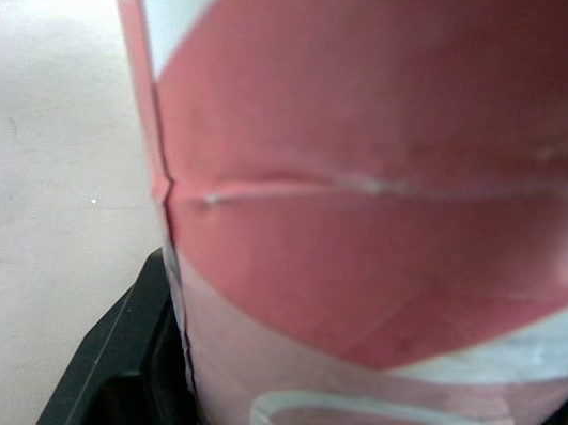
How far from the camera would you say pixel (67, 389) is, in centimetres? 6.0
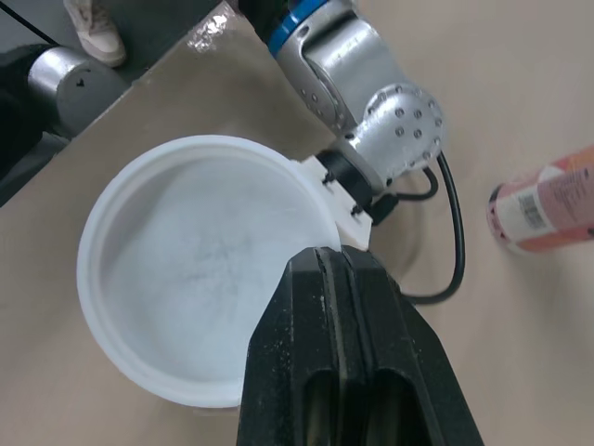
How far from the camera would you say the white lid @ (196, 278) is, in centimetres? 10.9
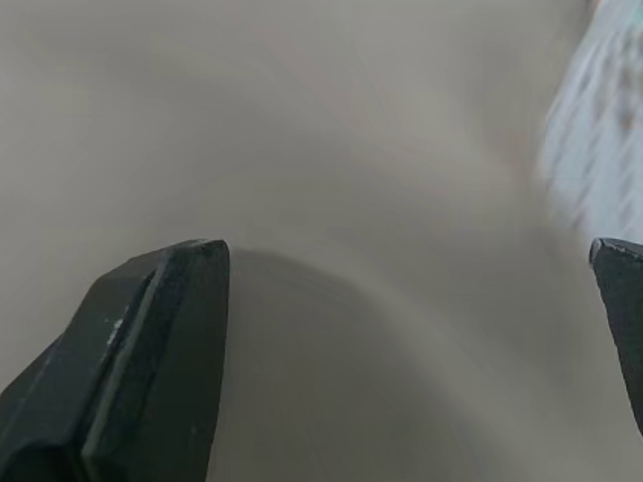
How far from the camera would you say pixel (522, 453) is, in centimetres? 9.9
